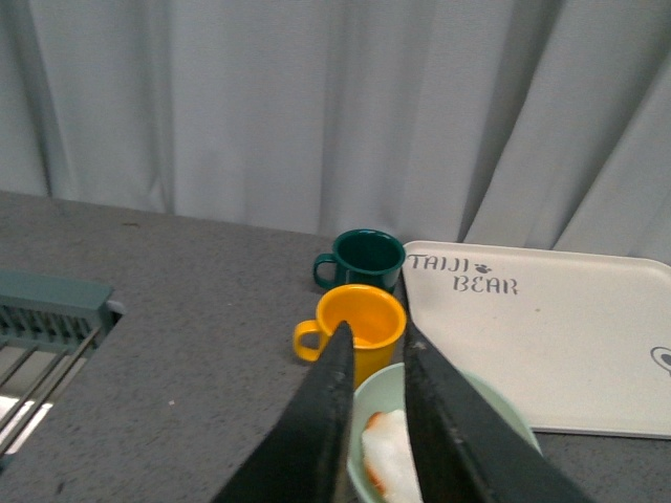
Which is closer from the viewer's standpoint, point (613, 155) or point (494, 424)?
point (494, 424)

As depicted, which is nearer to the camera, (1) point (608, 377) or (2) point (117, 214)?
(1) point (608, 377)

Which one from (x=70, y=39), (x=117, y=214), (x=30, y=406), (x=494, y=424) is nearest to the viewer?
(x=494, y=424)

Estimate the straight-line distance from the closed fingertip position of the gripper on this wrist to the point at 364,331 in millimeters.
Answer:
298

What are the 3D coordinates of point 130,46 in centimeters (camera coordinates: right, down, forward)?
(-23.3, -24.1, 47.4)

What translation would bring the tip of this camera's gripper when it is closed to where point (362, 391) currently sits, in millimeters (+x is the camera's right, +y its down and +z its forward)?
(10, 82, 212)

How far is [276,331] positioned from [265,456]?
0.373 m

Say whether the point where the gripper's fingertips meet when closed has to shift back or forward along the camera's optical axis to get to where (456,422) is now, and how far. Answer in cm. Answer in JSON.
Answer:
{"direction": "back", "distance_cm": 3.5}

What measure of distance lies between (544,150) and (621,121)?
8.7 centimetres

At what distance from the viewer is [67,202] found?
1.983 ft

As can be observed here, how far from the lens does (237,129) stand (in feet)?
1.664

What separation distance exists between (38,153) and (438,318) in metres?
0.583

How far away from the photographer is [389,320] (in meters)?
0.372

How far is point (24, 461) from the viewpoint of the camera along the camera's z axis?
0.303 metres

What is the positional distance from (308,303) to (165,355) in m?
0.157

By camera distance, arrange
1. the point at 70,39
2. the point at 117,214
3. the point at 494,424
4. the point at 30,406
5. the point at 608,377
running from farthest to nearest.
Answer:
the point at 117,214, the point at 70,39, the point at 608,377, the point at 30,406, the point at 494,424

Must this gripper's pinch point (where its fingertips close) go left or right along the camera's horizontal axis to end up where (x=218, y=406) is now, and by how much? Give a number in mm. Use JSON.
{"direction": "left", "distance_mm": 108}

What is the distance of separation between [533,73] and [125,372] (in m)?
0.499

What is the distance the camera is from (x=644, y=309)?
1.657 ft

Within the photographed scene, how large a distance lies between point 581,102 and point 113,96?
53.4 cm

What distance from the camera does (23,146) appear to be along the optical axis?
568 millimetres

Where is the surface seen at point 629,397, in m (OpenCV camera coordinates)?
(0.284, 0.135, 0.399)

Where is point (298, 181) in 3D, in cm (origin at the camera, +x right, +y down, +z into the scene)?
(-4.7, -9.8, 54.0)

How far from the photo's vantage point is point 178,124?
51.7 centimetres

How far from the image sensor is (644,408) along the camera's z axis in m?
0.390

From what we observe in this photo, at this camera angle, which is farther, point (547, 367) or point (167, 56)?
point (167, 56)

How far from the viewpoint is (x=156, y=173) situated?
1.878 ft
